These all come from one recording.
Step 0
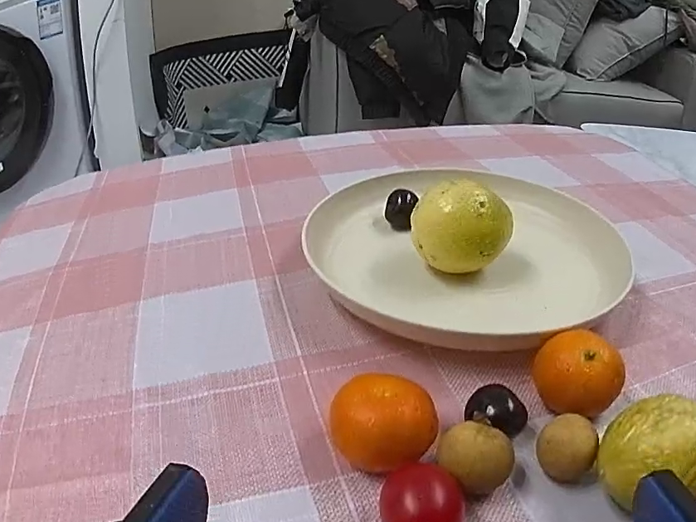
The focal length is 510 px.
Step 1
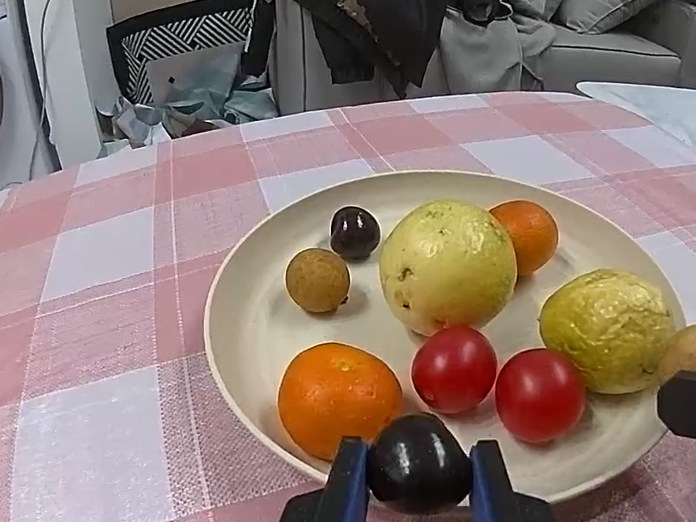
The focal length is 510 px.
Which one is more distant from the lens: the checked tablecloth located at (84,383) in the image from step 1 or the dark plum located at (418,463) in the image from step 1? checked tablecloth
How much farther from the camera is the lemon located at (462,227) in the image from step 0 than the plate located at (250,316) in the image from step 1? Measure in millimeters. 65
